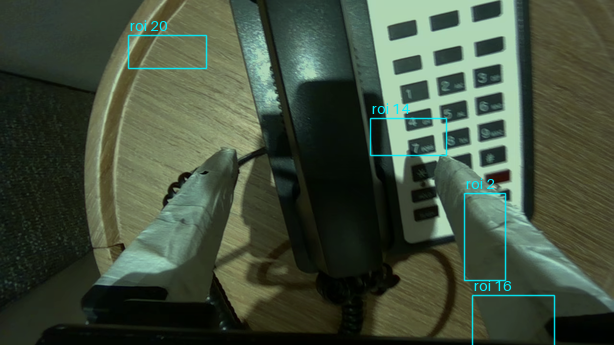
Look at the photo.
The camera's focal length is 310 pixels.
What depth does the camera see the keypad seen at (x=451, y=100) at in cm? 17.4
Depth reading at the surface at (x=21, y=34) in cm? 33.7
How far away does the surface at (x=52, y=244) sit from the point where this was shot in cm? 37.1
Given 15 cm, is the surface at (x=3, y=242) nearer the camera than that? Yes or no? No.
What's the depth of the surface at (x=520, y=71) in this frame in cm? 16.9
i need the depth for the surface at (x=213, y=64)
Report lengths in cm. 21.8
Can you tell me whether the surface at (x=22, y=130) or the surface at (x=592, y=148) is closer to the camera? surface at (x=592, y=148)
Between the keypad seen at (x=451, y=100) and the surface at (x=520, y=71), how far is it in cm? 3.9
